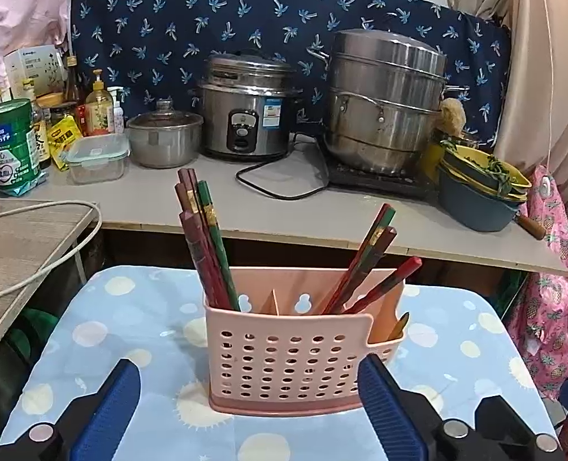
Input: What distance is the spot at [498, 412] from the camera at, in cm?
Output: About 10.1 centimeters
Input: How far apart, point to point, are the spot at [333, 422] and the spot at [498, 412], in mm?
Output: About 262 millimeters
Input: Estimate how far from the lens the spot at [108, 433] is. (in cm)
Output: About 7.4 centimeters
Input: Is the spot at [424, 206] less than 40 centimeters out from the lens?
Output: Nope
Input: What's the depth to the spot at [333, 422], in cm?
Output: About 32.4 centimeters
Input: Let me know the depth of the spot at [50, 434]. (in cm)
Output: About 5.8 centimeters
